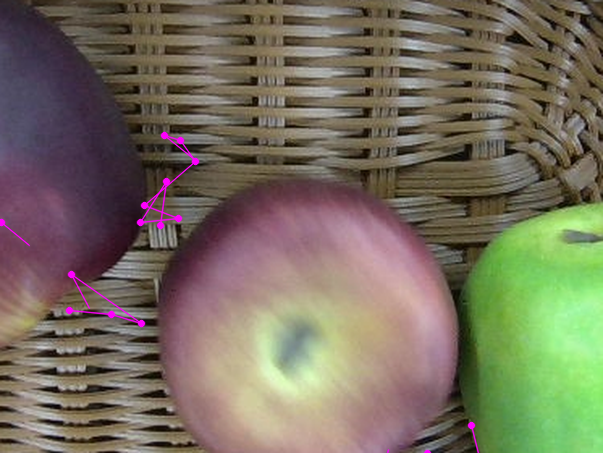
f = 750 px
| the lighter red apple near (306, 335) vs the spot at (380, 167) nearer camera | the lighter red apple near (306, 335) |
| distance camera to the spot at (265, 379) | 0.166 m |
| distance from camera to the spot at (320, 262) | 0.165 m |
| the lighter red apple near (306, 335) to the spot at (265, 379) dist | 0.013 m |
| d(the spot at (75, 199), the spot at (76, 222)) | 0.005 m |
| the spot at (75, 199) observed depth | 0.157 m |
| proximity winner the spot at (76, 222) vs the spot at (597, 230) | the spot at (76, 222) |
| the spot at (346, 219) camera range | 0.171 m |
